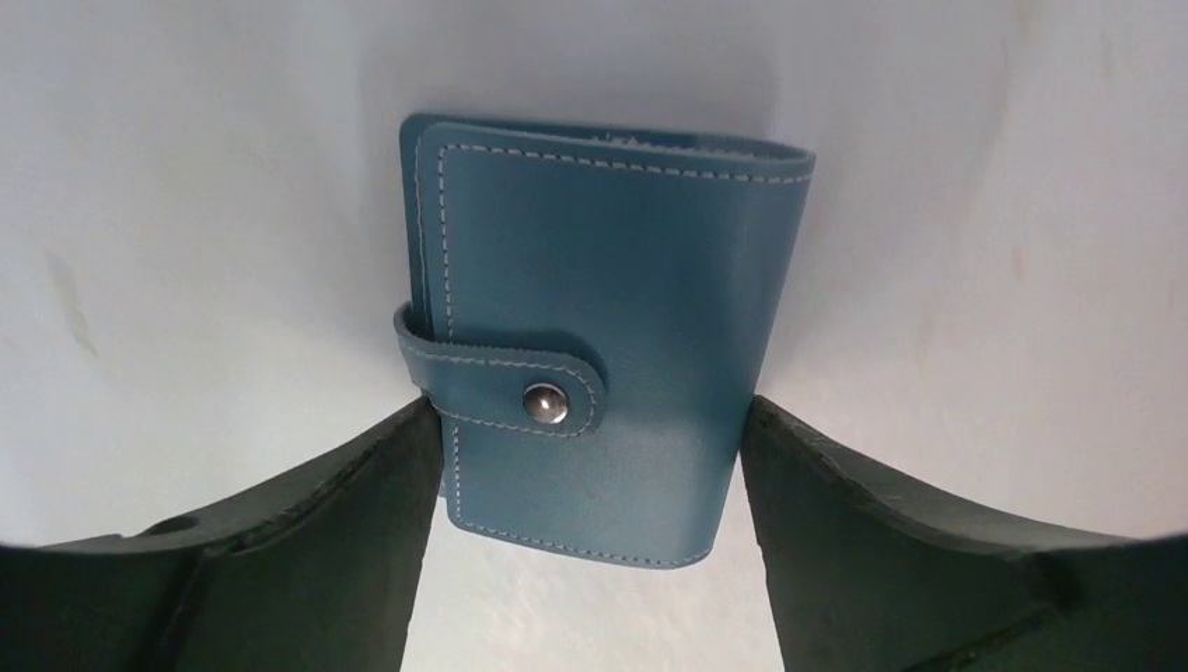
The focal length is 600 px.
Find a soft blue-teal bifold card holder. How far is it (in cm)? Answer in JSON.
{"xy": [600, 237], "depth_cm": 11.1}
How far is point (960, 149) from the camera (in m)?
0.121
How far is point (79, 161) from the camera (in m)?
0.127
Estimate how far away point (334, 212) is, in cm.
13.1
